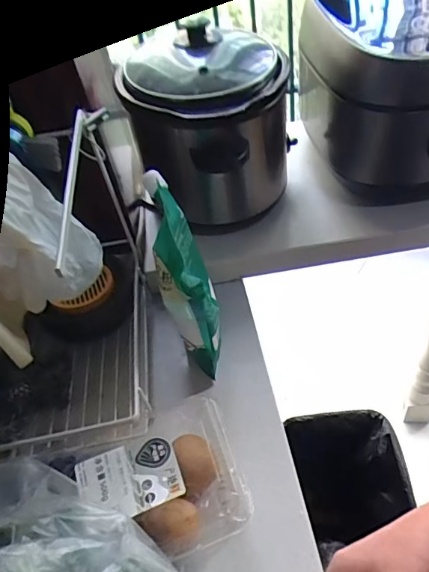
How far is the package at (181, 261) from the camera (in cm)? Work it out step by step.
Edges: (146, 172), (215, 379)
Actual size: about 23.1 cm
Size in the image = sqrt((215 - 146)^2 + (379 - 172)^2) = 218 px
Focal length: about 470 px
Depth = focal length * actual size / size in the image = 470 * 23.1 / 218 = 49.8 cm
